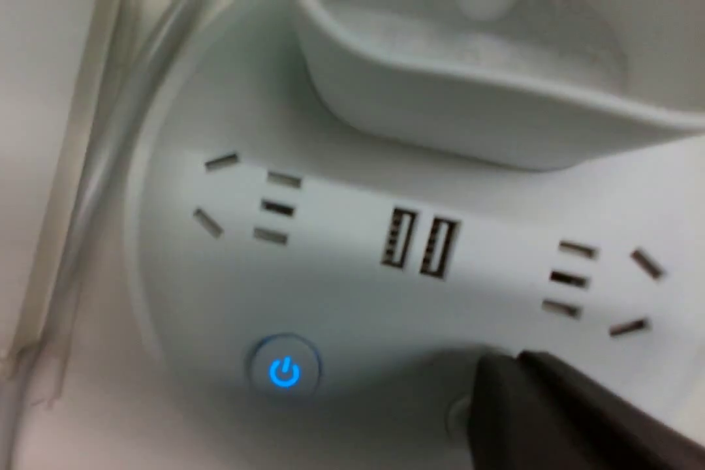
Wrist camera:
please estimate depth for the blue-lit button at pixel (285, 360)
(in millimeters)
It's roughly 129 millimeters from the lens.
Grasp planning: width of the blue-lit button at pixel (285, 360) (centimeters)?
Roughly 1.5 centimeters.
